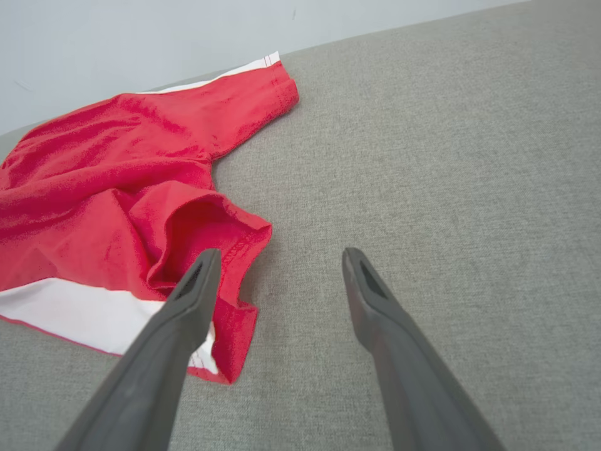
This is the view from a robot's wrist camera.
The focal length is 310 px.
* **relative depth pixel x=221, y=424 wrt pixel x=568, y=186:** -0.02 meters
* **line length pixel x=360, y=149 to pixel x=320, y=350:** 0.14 meters
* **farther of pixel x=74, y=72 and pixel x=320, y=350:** Pixel x=74, y=72
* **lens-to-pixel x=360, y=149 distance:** 0.22 meters
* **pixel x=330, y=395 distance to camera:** 0.15 meters
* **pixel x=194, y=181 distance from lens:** 0.22 meters
